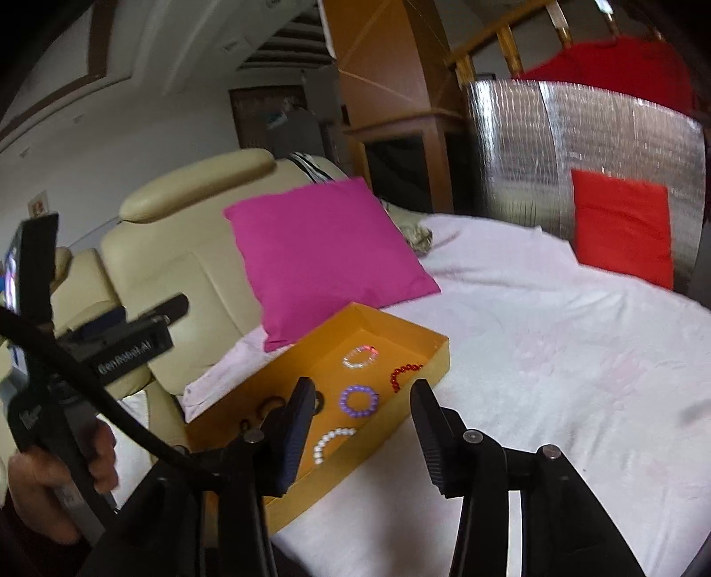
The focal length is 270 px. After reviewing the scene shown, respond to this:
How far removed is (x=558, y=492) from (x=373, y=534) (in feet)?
0.825

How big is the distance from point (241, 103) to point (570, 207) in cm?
479.6

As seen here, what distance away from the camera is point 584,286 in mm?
478

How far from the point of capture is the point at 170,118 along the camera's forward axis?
8.249 ft

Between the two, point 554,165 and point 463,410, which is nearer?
point 463,410

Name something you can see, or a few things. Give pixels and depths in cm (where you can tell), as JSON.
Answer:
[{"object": "white bedspread", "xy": [556, 364], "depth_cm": 33.7}, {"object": "magenta pillow", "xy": [324, 249], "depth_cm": 54.4}, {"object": "orange tray", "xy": [437, 356], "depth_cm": 34.0}, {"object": "trailing cable", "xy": [101, 400]}]

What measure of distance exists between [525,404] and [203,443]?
469 mm

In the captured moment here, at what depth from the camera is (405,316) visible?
1.761 feet

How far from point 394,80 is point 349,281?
2.673 feet

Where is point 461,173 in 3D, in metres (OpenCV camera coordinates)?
(0.397, -0.542, 0.917)

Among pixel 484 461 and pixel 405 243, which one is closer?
pixel 484 461

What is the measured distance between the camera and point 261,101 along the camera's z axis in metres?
3.428

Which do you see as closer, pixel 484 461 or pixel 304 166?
pixel 484 461

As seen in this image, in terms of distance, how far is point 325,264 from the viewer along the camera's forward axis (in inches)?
21.00

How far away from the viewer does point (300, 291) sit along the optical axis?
51.1cm

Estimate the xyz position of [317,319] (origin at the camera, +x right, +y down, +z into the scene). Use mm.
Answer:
(-81, 14, 523)

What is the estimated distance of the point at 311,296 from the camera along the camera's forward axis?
513mm

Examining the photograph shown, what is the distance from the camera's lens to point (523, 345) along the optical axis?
391 millimetres
